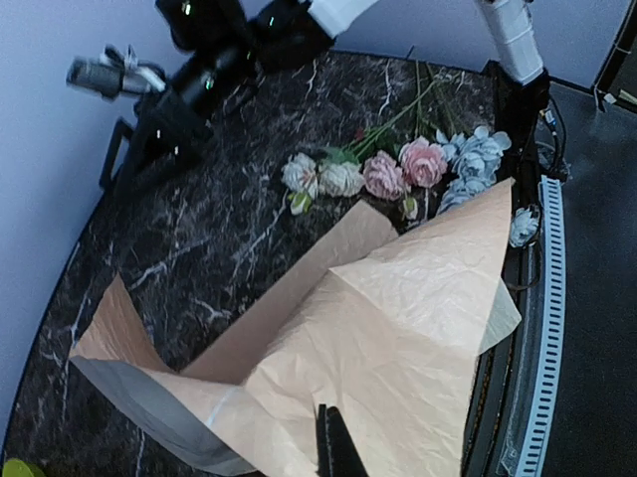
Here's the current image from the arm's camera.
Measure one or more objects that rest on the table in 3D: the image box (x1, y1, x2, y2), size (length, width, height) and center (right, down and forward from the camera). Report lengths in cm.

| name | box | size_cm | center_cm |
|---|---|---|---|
| pink artificial flower | [399, 137, 448, 188] | [6.5, 5.9, 6.1] | [15.7, -10.8, 50.0] |
| pink artificial flower | [363, 151, 408, 201] | [6.4, 4.6, 5.7] | [9.6, -8.6, 49.7] |
| white artificial flower | [283, 153, 318, 200] | [5.0, 4.8, 6.2] | [-2.5, -8.6, 50.9] |
| white artificial flower | [318, 162, 365, 197] | [6.4, 3.2, 5.5] | [3.4, -8.5, 50.6] |

